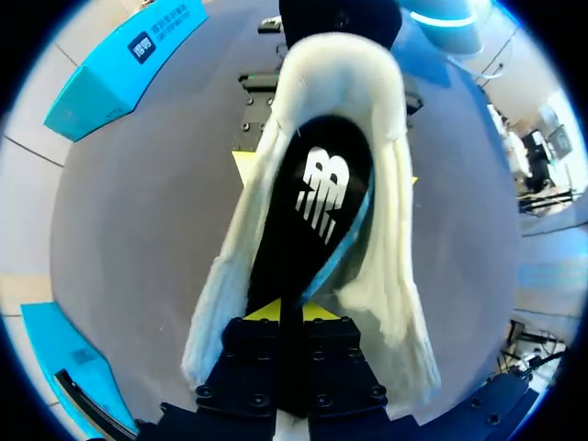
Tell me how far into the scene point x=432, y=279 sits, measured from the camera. 0.15 m
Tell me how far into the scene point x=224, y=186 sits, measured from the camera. 0.16 m
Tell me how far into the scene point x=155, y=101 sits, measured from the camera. 0.19 m
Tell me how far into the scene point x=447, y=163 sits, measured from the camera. 0.16 m
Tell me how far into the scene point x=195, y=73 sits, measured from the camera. 0.19 m
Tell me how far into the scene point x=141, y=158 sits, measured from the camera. 0.18 m
